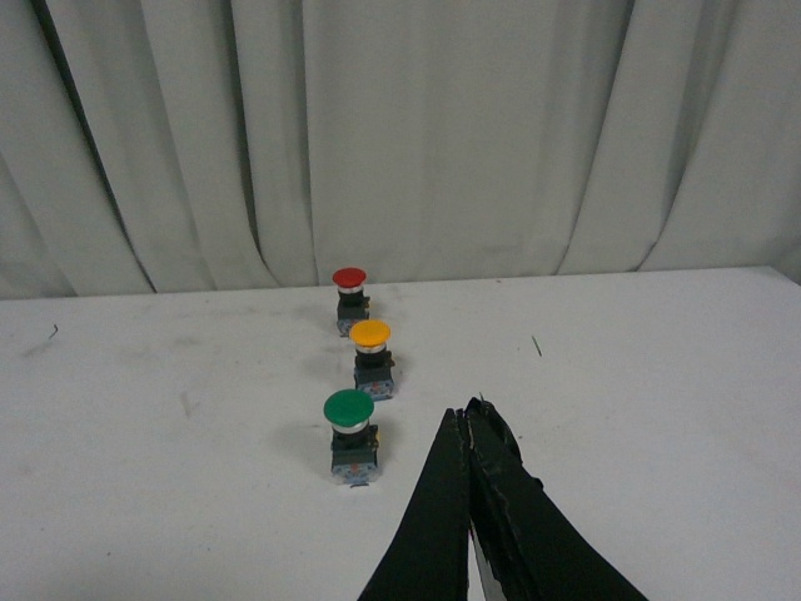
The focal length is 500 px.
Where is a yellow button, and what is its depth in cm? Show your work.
Position in the image: (371, 332)
Opposite edges: (351, 333), (389, 333)
Size in pixels = 389 − 351 = 38 px
True size ≈ 3.6 cm
Distance from the camera = focal length × true size ÷ size in pixels = 500 × 3.6 ÷ 38 = 47.4 cm
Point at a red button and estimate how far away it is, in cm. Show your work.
Position in the image: (352, 276)
Opposite edges: (333, 277), (366, 277)
Size in pixels = 366 − 333 = 33 px
True size ≈ 3.6 cm
Distance from the camera = focal length × true size ÷ size in pixels = 500 × 3.6 ÷ 33 = 54.5 cm
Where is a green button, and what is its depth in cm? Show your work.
Position in the image: (348, 407)
Opposite edges: (324, 408), (373, 408)
Size in pixels = 373 − 324 = 49 px
True size ≈ 3.6 cm
Distance from the camera = focal length × true size ÷ size in pixels = 500 × 3.6 ÷ 49 = 36.7 cm
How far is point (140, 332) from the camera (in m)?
0.604
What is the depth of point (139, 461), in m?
0.434
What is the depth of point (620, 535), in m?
0.361
